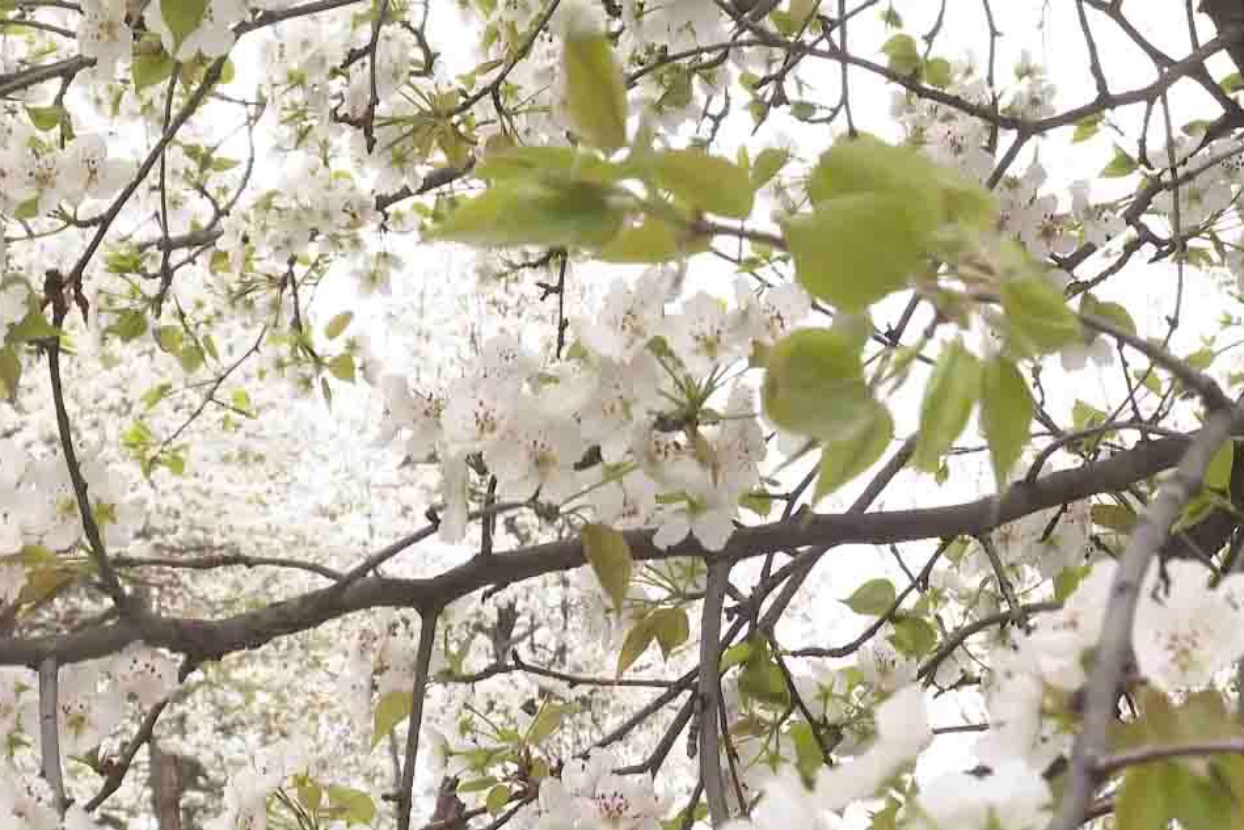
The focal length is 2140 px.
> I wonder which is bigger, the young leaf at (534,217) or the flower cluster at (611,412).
the flower cluster
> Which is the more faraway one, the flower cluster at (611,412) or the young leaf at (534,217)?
the flower cluster
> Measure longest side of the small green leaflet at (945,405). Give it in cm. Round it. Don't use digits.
three centimetres
